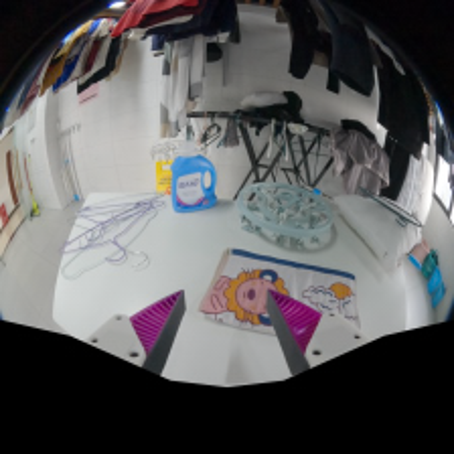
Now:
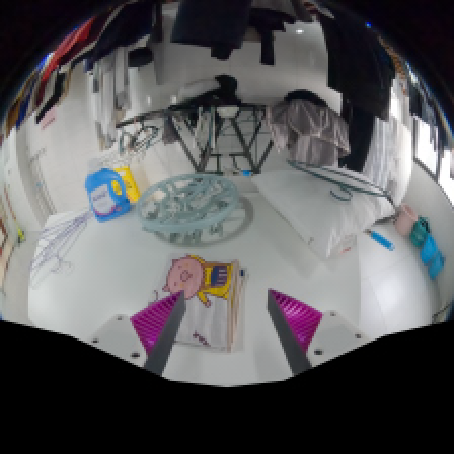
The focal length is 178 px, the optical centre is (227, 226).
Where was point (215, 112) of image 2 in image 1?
[286, 127]
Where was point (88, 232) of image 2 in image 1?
[163, 220]
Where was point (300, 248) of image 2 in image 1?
[372, 261]
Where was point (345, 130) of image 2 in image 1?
[387, 164]
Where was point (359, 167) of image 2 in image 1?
[394, 197]
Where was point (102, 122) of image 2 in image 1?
[169, 108]
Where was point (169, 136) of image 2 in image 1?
[233, 140]
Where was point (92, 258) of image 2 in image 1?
[181, 251]
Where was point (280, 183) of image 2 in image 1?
[361, 207]
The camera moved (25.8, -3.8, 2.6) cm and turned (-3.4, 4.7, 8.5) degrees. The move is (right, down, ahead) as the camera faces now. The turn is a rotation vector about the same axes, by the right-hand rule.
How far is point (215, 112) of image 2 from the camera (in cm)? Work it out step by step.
Same point in image 1: (286, 127)
Lens distortion: too large to triangulate
Depth by eye ≈ 87.4 cm
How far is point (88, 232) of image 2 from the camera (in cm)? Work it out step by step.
Same point in image 1: (163, 220)
Lens distortion: too large to triangulate
Depth by eye ≈ 50.0 cm
